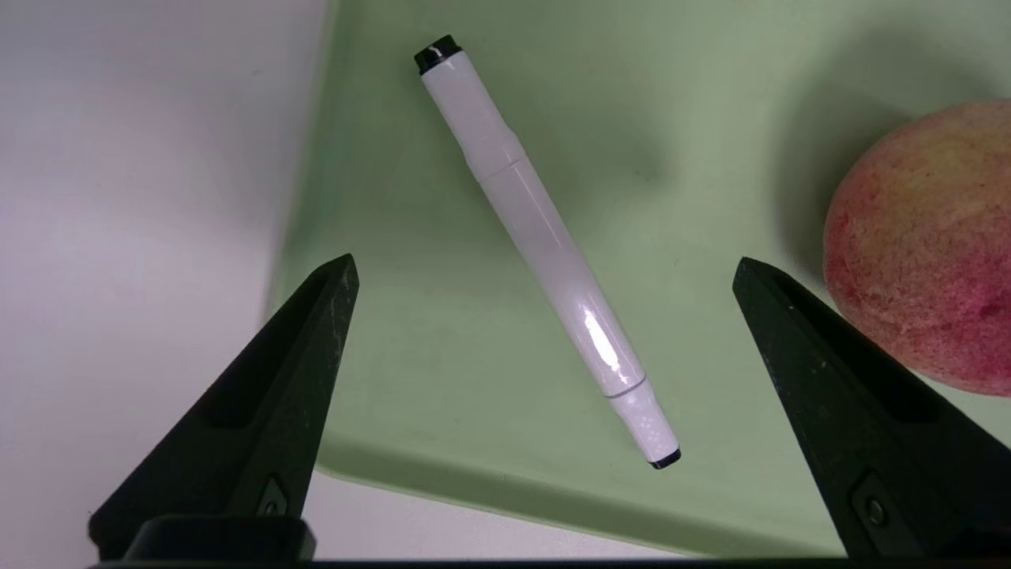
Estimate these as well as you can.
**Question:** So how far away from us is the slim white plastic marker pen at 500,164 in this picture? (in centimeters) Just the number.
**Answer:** 14.0

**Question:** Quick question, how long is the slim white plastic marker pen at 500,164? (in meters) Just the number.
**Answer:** 0.149

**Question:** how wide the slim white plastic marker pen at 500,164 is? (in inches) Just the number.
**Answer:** 0.6

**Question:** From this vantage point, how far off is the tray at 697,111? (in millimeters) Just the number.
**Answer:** 148

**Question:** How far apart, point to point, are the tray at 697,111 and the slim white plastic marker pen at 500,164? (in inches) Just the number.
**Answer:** 2.4

